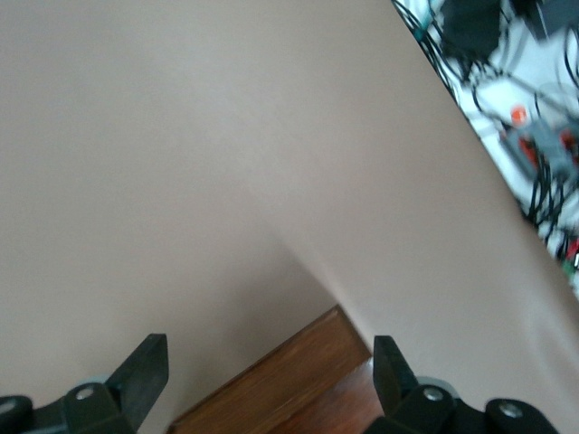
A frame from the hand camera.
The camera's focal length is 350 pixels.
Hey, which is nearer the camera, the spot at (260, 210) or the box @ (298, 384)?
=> the box @ (298, 384)
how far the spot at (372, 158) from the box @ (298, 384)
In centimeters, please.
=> 36.3 cm
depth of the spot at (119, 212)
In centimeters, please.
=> 56.4 cm
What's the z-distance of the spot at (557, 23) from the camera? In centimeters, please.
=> 58.4 cm
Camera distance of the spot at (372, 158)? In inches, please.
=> 22.9 in
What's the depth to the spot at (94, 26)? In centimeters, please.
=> 55.2 cm
